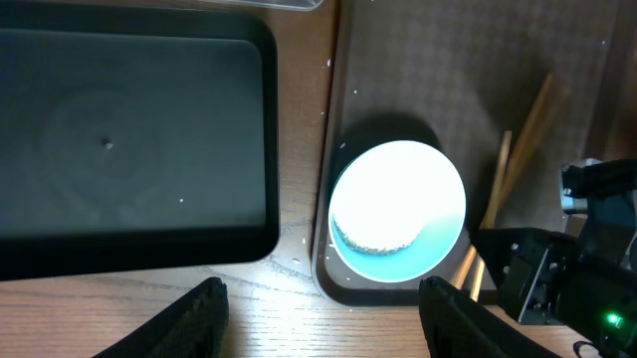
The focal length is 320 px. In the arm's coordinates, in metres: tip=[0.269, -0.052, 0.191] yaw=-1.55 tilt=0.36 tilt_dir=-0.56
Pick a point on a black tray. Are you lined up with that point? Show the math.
Black tray: pixel (140, 165)
Spot straight below the gripper: (274, 187)
Error right in the image ≈ -0.108 m
Error up in the image ≈ 0.016 m
Image right, in the arm's axes = (cos(yaw), sin(yaw)) = (cos(-1.55), sin(-1.55)) = (0.021, -1.000)
Image up, in the arm's axes = (-sin(yaw), cos(yaw)) = (1.000, 0.021)
Move = error right * image right + error up * image up = -0.108 * (0.021, -1.000) + 0.016 * (1.000, 0.021) = (0.014, 0.108) m
Goal = tip + move = (0.269, -0.052) + (0.014, 0.108) = (0.283, 0.056) m
Distance to move = sqrt(0.014^2 + 0.108^2) = 0.109 m
Lined up (within 0.02 m)? 0.109 >= 0.02, so no
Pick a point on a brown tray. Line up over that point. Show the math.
Brown tray: pixel (445, 63)
Spot straight below the gripper: (274, 187)
Error right in the image ≈ 0.158 m
Error up in the image ≈ 0.111 m
Image right, in the arm's axes = (cos(yaw), sin(yaw)) = (cos(-1.55), sin(-1.55)) = (0.021, -1.000)
Image up, in the arm's axes = (-sin(yaw), cos(yaw)) = (1.000, 0.021)
Move = error right * image right + error up * image up = 0.158 * (0.021, -1.000) + 0.111 * (1.000, 0.021) = (0.114, -0.156) m
Goal = tip + move = (0.269, -0.052) + (0.114, -0.156) = (0.383, -0.208) m
Distance to move = sqrt(0.114^2 + (-0.156)^2) = 0.193 m
Lined up before moving (within 0.02 m)? 0.193 >= 0.02, so no
